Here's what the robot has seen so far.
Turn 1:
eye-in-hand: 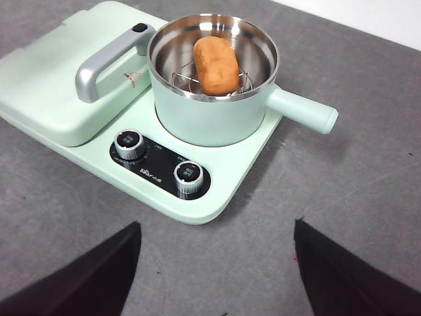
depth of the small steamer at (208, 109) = 335 mm
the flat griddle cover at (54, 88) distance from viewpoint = 392 mm
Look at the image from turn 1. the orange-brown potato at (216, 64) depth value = 361 mm
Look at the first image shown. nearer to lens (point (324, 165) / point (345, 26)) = point (324, 165)
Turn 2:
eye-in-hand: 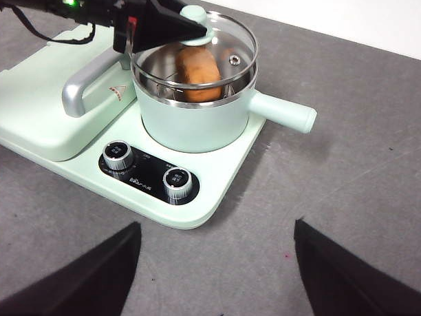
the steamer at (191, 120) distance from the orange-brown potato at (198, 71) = 58 mm
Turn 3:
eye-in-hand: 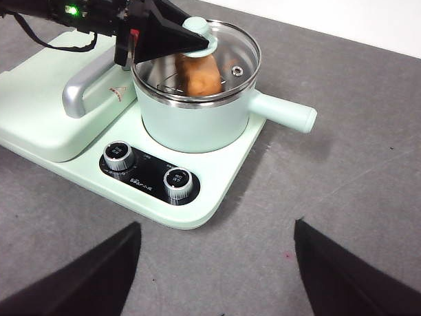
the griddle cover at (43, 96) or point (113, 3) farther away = the griddle cover at (43, 96)
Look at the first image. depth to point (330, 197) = 421 mm
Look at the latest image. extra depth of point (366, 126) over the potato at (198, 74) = 143 mm
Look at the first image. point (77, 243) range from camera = 370 mm
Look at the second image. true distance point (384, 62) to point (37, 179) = 667 mm
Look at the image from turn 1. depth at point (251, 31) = 385 mm
